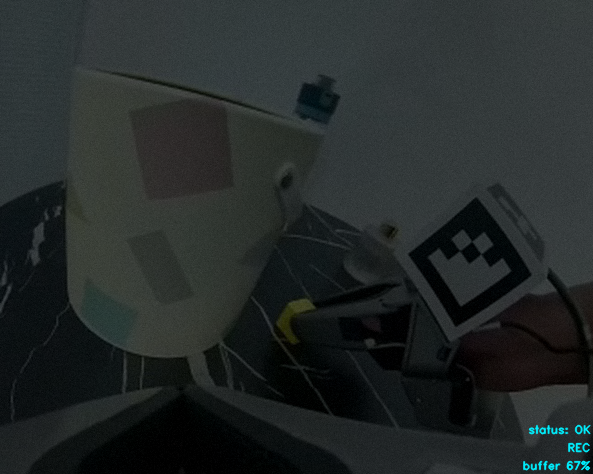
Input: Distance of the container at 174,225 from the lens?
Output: 129 millimetres
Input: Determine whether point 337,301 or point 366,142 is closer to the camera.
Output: point 337,301
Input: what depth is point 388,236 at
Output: 447 millimetres
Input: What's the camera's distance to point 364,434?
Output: 67 millimetres
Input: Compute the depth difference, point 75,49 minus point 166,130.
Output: 607 millimetres
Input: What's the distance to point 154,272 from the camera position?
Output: 140 millimetres
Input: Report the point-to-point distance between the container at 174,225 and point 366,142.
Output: 690 millimetres
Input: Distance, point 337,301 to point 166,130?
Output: 223 millimetres
